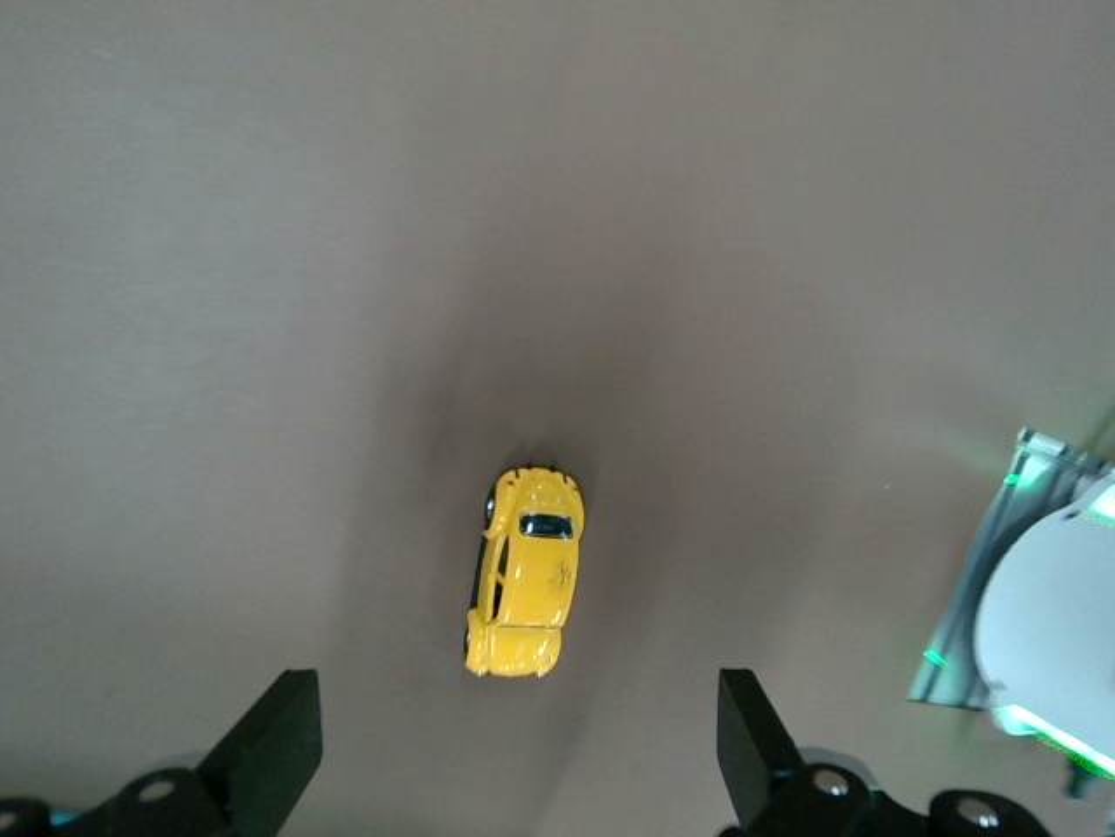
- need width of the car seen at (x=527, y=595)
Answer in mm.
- Roughly 47 mm.
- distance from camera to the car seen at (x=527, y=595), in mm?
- 304 mm, roughly.
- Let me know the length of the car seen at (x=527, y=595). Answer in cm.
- About 9.9 cm, I think.
